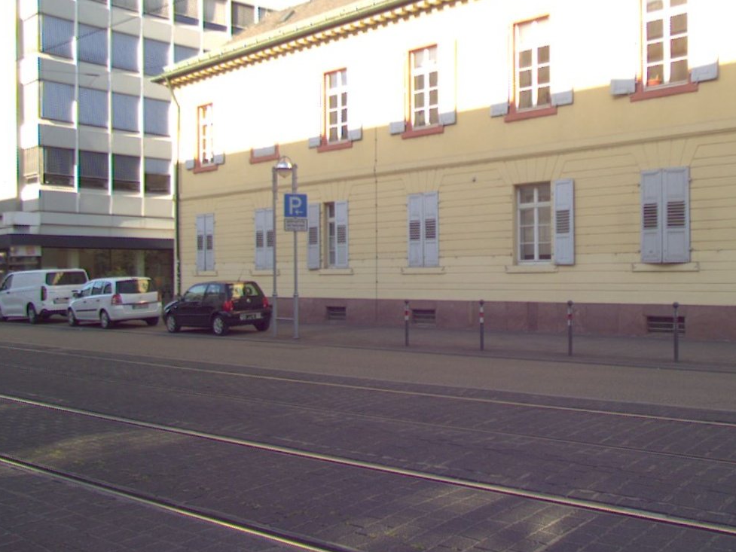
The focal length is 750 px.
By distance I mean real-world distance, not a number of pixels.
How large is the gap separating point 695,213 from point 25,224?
103ft

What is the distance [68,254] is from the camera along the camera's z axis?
40278mm

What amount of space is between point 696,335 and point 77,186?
3332cm

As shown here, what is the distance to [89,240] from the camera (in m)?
38.9

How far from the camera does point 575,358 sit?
532 inches

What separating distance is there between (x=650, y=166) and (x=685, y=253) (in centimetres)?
207

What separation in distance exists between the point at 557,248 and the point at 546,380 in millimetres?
7691

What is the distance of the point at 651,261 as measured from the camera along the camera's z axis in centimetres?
1624

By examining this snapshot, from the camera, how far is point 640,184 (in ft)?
53.9

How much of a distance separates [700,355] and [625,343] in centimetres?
235

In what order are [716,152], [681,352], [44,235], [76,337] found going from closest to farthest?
[681,352] → [716,152] → [76,337] → [44,235]

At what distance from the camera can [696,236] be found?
15.6 meters

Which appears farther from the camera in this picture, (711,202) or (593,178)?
(593,178)

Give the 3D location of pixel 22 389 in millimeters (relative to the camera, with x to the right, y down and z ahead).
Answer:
(-4515, 1455, 10367)

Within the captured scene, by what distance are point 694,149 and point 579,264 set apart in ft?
12.0

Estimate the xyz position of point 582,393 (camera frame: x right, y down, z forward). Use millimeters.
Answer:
(2789, 1475, 9516)

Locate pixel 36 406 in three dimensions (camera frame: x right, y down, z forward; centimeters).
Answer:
(-380, 146, 908)

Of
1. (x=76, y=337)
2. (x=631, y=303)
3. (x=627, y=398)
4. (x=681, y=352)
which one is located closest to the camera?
(x=627, y=398)

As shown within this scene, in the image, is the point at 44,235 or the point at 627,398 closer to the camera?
the point at 627,398

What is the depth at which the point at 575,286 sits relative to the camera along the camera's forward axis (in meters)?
17.6

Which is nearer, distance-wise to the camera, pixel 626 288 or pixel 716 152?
pixel 716 152

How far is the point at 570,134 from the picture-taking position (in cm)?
1764

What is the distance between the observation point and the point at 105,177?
41122 millimetres
